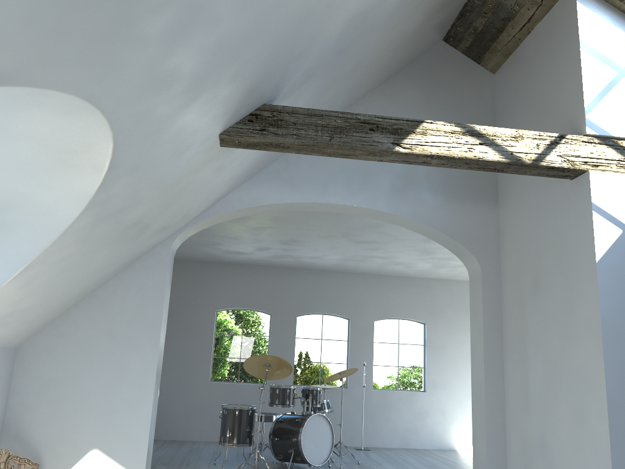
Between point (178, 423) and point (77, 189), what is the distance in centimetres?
698

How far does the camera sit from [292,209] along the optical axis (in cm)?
471

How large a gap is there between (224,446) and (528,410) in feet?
18.5

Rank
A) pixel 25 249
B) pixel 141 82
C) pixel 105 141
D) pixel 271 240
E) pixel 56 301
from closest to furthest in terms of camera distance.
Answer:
pixel 141 82 < pixel 105 141 < pixel 25 249 < pixel 56 301 < pixel 271 240

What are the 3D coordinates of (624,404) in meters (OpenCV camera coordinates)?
(1.81, 0.99, 3.14)

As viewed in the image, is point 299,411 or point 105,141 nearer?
point 105,141

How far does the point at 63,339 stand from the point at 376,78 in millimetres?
3234

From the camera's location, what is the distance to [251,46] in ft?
8.49

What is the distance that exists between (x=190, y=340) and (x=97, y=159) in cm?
697

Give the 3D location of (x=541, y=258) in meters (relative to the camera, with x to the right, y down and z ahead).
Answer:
(1.67, 0.17, 3.95)

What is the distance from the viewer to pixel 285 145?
10.9 ft

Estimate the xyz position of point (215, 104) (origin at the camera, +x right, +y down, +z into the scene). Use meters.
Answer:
(-0.51, -0.69, 2.85)

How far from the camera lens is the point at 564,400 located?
11.6ft

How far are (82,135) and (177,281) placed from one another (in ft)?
23.4

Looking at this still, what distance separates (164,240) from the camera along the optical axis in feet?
14.1

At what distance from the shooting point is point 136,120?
7.98 feet

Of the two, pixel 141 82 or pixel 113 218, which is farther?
pixel 113 218

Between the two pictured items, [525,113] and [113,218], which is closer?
[113,218]

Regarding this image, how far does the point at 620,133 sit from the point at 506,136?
0.79m

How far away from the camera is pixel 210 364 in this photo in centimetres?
907

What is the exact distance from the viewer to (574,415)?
3.43m

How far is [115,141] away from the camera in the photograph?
2.45 metres

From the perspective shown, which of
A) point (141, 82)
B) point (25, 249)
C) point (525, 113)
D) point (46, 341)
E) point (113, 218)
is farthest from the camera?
point (525, 113)
